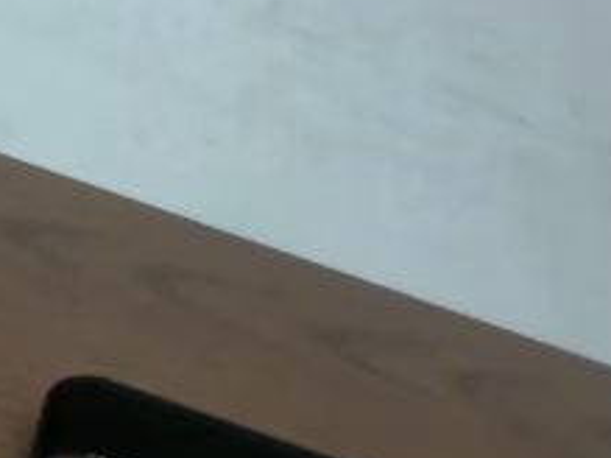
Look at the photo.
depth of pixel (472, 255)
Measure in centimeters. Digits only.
66.0
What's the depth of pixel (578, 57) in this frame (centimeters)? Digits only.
61.1
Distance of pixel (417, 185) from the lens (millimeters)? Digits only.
632
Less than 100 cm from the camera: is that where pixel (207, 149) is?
yes
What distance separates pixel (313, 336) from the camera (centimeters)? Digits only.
54.6
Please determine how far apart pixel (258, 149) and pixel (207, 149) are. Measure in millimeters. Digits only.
33
